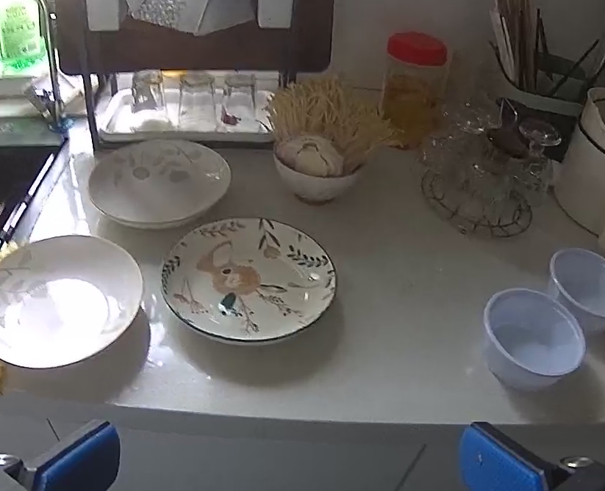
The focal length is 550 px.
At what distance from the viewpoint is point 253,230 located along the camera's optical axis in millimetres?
642

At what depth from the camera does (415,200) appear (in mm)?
754

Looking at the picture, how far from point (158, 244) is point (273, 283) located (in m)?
0.151

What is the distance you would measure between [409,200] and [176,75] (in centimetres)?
38.9

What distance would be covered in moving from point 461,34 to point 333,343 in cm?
56.5

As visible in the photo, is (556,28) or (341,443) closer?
(341,443)

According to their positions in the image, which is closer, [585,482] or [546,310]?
[585,482]

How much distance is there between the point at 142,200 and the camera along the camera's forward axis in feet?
2.282

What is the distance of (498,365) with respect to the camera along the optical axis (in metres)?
0.525

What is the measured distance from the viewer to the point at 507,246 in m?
0.705

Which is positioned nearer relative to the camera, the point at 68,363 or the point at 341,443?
the point at 68,363

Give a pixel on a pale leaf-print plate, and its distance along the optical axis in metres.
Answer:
(159, 183), 0.726 metres

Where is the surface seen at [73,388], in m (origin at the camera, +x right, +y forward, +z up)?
(-0.217, 0.483, -0.133)

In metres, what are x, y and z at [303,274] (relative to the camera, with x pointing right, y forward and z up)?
(0.001, 0.609, -0.032)

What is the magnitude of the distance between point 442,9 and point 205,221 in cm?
49.9

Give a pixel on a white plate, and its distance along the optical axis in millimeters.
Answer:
(57, 304), 552 millimeters

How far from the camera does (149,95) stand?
0.814 meters

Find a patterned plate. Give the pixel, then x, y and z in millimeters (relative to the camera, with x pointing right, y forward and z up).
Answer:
(247, 277), at (-60, 606, -34)

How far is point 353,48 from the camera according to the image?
0.851 meters

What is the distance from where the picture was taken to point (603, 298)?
632 millimetres
